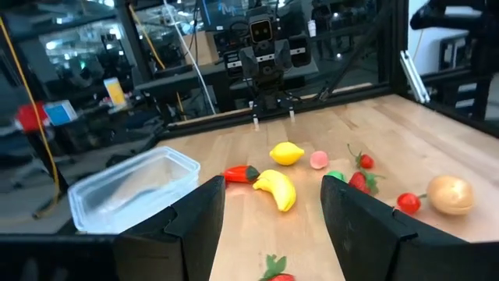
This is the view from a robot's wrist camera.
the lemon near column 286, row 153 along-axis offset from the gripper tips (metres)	0.330
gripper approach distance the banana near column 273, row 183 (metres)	0.245
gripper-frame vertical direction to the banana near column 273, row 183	down
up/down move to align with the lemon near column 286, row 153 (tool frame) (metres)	down 0.119
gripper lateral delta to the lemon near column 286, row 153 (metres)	right 0.052
